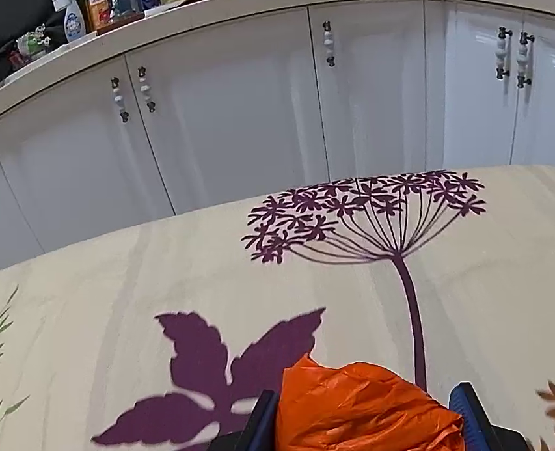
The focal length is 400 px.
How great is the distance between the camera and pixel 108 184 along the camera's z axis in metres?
0.993

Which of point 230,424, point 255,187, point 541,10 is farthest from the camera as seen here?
point 255,187

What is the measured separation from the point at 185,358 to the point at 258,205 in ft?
0.442

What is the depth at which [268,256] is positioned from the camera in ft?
0.794

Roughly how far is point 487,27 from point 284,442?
915 mm

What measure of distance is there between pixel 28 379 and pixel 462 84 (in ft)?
3.367

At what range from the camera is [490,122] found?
2.656 ft

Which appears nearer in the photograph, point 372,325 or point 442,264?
point 372,325

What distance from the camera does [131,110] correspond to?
35.83 inches

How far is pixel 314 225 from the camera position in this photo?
258mm

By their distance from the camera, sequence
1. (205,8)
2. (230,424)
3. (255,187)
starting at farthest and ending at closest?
(255,187) > (205,8) > (230,424)

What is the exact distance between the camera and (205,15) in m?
0.807

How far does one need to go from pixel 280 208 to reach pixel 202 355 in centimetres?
12.6

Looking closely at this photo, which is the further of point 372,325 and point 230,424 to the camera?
point 372,325

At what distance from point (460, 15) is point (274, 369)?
0.954 meters

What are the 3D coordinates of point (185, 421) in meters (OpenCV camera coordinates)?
(-0.045, 0.084, 0.160)

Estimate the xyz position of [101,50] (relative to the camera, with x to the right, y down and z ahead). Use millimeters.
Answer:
(-422, -415, 802)

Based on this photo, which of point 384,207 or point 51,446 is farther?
point 384,207

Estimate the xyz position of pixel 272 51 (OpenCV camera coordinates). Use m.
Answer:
(-0.028, -0.417, 0.893)

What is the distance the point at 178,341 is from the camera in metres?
0.202

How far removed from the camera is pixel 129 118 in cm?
91.8

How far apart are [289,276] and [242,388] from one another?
74 mm

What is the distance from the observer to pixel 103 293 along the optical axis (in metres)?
0.255
